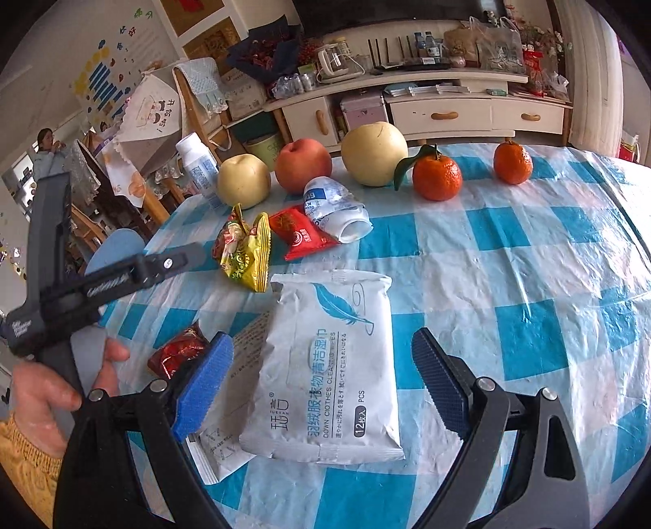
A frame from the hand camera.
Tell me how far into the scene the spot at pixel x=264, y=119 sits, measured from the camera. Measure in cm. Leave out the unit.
123.3
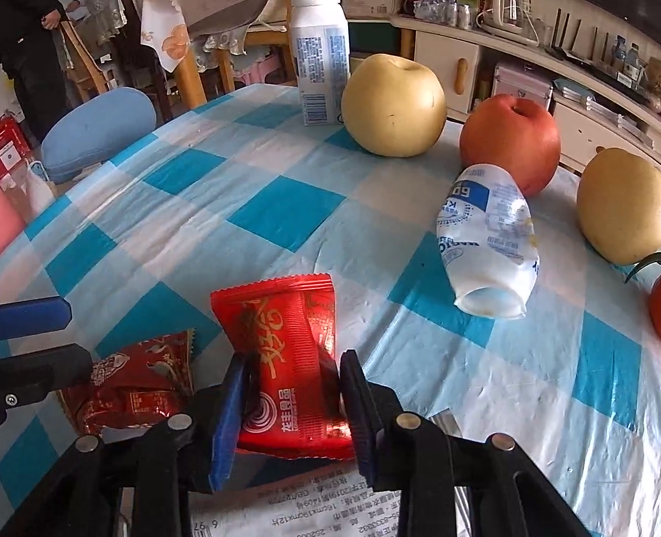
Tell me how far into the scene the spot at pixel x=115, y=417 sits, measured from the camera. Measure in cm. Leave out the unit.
9.1
